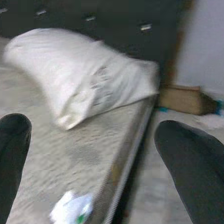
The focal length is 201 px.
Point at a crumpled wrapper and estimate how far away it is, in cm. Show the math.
Location: (70, 217)
Opposite edges: (51, 212), (91, 212)
Apparent size = 91 - 51 = 40 px
Real size ≈ 8.6 cm
Distance from the camera = focal length * real size / apparent size = 201 * 8.6 / 40 = 43.2 cm
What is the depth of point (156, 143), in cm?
10.6
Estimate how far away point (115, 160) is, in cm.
54.5
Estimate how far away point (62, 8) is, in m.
1.06
